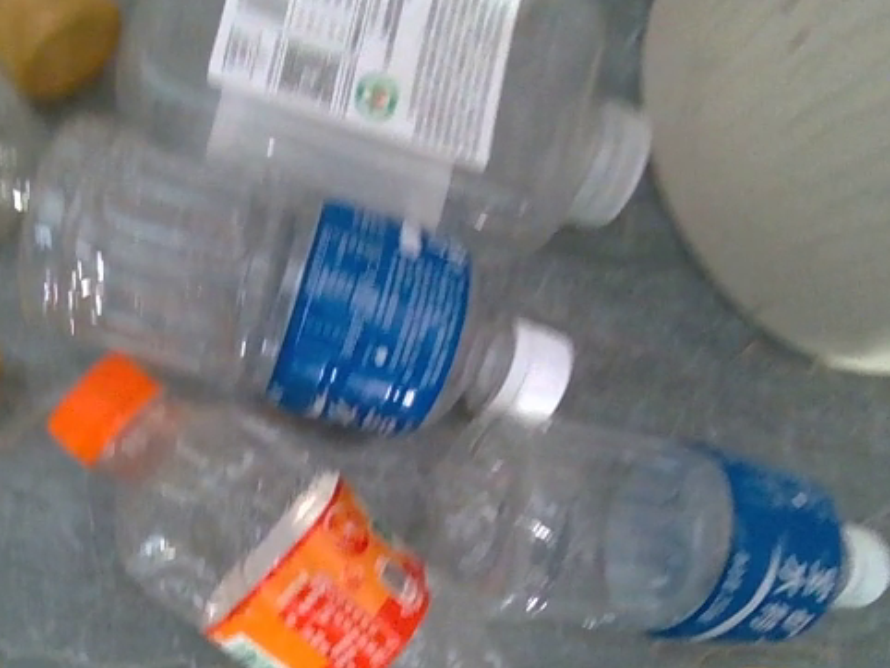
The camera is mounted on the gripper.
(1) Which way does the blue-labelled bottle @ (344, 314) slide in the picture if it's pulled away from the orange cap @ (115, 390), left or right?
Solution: Right.
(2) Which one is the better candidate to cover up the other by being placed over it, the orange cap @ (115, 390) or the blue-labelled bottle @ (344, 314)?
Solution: The blue-labelled bottle.
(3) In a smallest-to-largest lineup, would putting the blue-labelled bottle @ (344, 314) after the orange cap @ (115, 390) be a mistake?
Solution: No.
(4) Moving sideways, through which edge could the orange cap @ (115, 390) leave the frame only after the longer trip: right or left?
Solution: Right.
